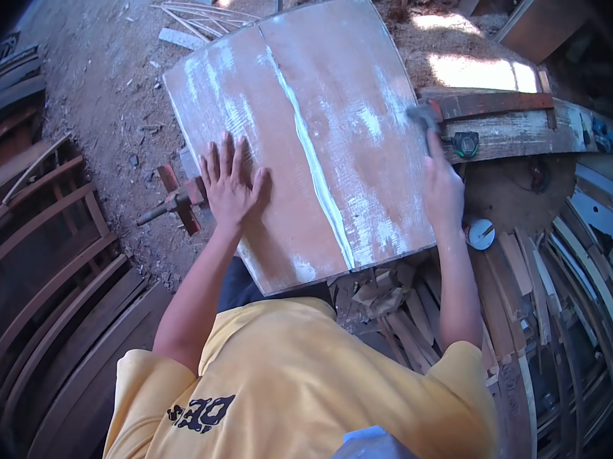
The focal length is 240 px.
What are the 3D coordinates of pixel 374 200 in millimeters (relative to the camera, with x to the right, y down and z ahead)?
(141, -61, 476)

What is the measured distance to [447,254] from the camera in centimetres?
35.4

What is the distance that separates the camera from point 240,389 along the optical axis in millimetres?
200

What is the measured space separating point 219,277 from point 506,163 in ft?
5.80

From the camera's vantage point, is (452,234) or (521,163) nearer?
(452,234)

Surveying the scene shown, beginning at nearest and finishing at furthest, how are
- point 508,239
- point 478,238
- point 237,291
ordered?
point 237,291
point 478,238
point 508,239

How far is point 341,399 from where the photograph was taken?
0.20 meters

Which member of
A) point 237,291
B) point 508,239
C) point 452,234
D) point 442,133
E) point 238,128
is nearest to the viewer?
point 452,234

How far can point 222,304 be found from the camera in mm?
576

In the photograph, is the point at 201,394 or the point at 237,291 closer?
the point at 201,394

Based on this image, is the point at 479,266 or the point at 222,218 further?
the point at 479,266

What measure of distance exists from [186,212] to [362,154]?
0.43 meters

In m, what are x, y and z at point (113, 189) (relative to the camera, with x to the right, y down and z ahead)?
(-1.278, -0.283, 1.163)

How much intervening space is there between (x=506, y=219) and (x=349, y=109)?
1.61 m

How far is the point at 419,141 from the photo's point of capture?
0.42 m

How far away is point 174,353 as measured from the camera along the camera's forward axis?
10.37 inches

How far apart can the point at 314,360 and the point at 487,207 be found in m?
1.50

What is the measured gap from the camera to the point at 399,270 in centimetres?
138.2

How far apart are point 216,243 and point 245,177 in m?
0.14

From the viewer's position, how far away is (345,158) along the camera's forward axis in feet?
1.46

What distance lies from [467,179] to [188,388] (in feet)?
4.83

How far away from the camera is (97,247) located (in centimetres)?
118.8

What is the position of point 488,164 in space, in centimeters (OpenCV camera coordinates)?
(113.4, -42.2, 111.3)
